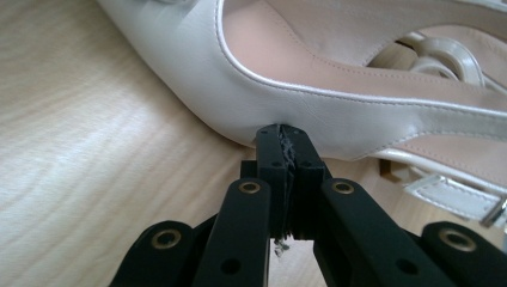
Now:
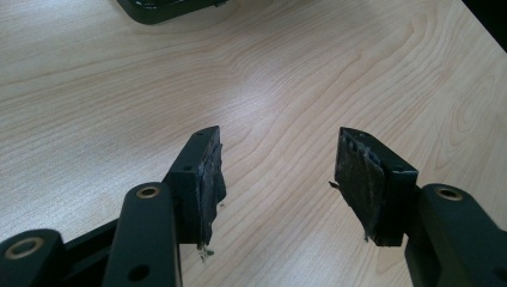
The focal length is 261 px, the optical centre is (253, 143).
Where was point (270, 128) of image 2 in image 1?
[98, 157]
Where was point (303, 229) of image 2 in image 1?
out of view
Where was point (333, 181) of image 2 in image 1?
hidden
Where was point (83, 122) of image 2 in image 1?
out of view
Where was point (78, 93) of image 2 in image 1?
out of view
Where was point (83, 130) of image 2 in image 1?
out of view
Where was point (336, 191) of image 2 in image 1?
hidden
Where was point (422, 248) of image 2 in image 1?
on the gripper
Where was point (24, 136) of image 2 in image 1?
out of view
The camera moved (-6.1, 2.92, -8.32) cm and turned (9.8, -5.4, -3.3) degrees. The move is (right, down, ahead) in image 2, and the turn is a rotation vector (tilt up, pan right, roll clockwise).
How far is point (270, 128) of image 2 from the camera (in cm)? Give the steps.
Match in image 1: (98, 157)
Lens distortion: small
With the camera's turn undone = (98, 157) rotated by (-9.8, 5.4, 3.3) degrees = (125, 193)
Shift in x = 125 - 270 = -145 px
Pixels from centre = 125 - 253 = -128 px
Depth = (focal length * move right - pixels from centre * move ahead) / shift = (261 * (-6.1) - (-128) * (-8.32)) / (-145) = (-1592.1 - 1064.96) / (-145) = -2657.06 / (-145) = 18.3 cm
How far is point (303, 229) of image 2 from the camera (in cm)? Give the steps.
Match in image 1: out of view, so can't triangulate
Depth ~ 16.4 cm
